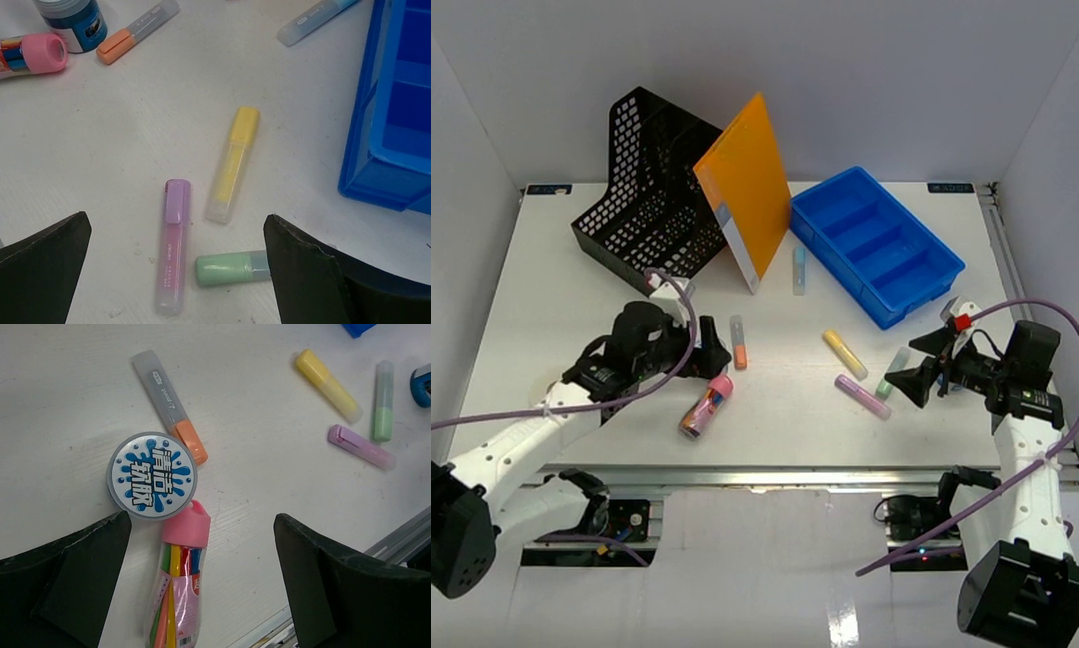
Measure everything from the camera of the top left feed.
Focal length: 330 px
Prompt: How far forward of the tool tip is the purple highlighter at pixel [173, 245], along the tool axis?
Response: about 5.7 cm

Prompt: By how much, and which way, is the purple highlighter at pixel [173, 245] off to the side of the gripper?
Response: left 0.8 cm

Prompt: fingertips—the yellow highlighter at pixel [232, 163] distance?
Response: about 16.5 cm

